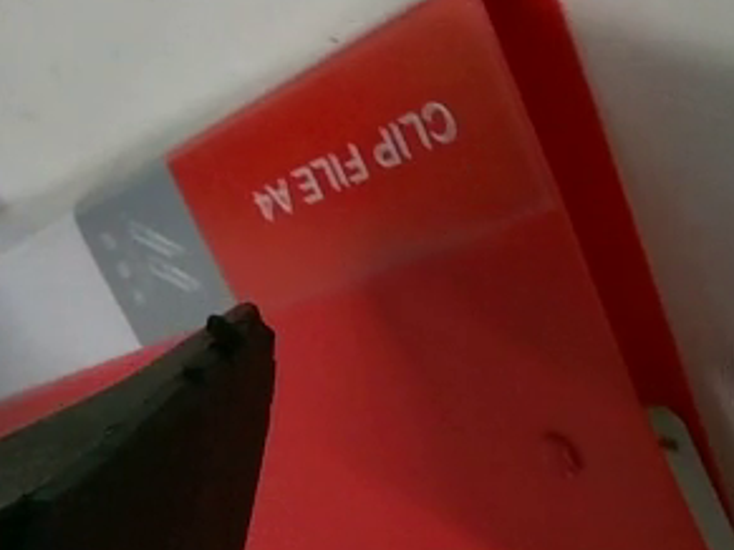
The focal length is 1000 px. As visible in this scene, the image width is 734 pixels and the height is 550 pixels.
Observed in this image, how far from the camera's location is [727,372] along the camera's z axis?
0.150 m

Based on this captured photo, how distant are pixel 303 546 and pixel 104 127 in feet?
0.361

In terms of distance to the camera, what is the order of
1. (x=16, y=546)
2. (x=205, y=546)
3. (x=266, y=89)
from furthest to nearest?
(x=266, y=89)
(x=205, y=546)
(x=16, y=546)

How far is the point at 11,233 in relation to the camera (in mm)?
298

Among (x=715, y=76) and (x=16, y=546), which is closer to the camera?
(x=16, y=546)

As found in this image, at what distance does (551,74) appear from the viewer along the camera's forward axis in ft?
0.490

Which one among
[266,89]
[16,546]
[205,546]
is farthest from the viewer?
[266,89]

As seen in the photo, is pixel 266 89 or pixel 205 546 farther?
pixel 266 89

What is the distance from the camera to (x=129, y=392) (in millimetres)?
115

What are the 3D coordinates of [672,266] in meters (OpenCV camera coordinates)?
(0.047, -0.001, 0.150)

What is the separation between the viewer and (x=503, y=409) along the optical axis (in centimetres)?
17.1

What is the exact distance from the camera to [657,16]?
0.138 meters

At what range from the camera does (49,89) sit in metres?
0.262

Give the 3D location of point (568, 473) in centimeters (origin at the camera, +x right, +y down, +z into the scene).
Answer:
(3.3, 3.3, 16.6)

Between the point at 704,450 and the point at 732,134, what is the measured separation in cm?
5.2

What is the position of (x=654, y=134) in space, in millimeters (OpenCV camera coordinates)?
(43, -21, 145)

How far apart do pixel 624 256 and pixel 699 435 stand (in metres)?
0.032

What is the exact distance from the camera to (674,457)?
154 millimetres

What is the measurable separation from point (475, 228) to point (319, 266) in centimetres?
4.1

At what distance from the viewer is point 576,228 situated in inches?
5.94

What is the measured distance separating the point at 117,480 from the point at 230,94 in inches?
5.06
